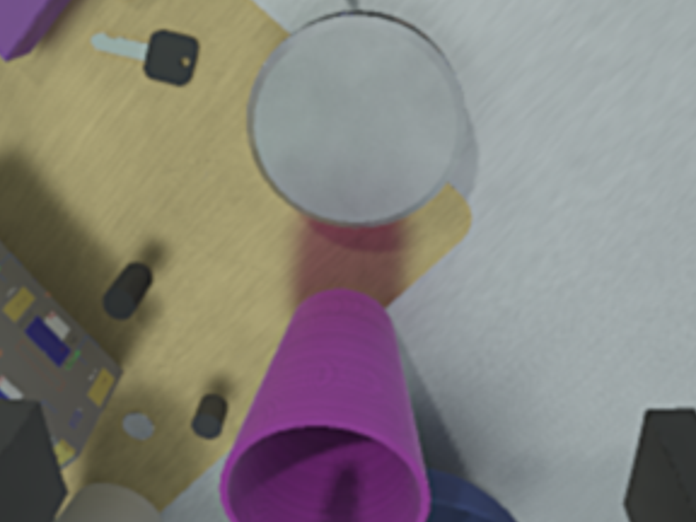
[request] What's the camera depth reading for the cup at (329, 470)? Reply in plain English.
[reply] Roughly 11.7 inches from the viewpoint.
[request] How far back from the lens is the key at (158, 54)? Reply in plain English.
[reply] Close to 11.3 inches.
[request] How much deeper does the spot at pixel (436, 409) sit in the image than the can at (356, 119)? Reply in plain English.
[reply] Something like 3.8 inches.
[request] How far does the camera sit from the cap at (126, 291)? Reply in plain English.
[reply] The camera is 12.1 inches from the cap at (126, 291).
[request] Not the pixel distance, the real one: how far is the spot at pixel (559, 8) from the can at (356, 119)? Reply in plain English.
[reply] Roughly 3.9 inches in a straight line.
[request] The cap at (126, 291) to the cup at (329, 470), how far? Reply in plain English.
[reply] 4.7 inches
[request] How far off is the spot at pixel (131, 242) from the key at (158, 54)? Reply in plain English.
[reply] About 3.6 inches apart.
